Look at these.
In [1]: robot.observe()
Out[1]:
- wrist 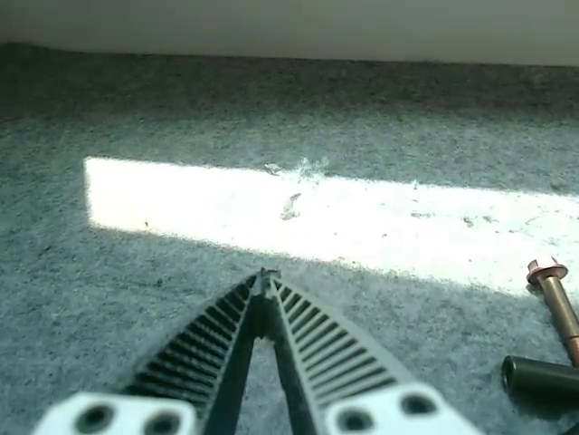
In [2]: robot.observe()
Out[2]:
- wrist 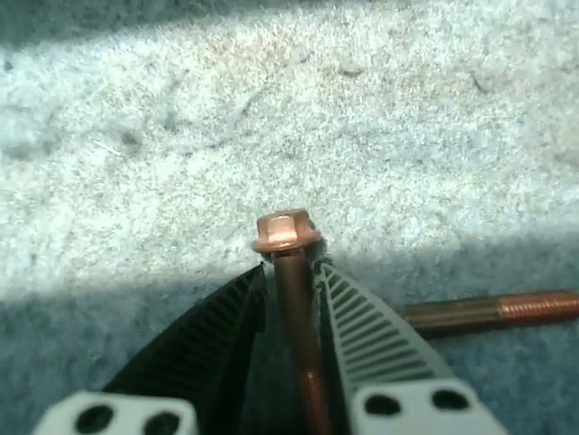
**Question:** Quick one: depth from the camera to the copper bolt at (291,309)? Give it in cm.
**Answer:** The copper bolt at (291,309) sits about 11.8 centimetres away.

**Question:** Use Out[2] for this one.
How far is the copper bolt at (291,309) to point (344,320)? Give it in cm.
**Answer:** My estimate is 2.3 centimetres.

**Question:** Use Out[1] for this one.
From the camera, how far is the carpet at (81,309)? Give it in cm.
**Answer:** 24.0 centimetres.

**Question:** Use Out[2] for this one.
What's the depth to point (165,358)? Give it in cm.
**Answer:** I'd say 8.9 centimetres.

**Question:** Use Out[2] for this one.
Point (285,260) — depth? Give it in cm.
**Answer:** Its depth is about 11.7 centimetres.

